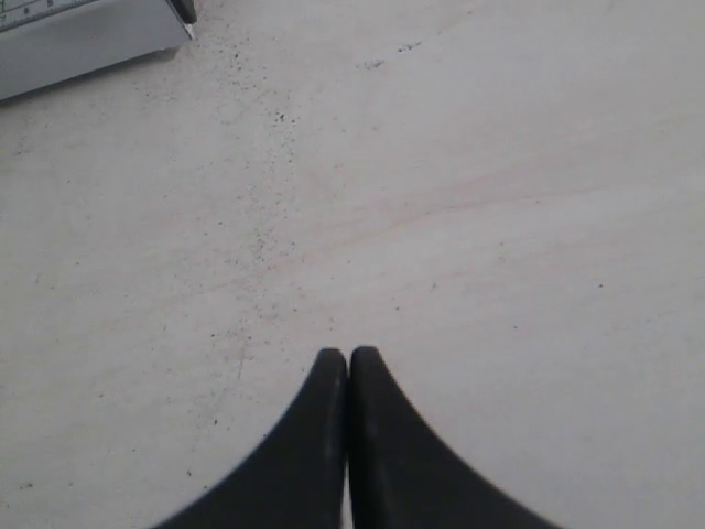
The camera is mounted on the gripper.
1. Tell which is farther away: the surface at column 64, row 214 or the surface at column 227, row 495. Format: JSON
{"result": "surface at column 64, row 214"}
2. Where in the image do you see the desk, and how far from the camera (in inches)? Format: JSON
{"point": [496, 219], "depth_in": 7.7}
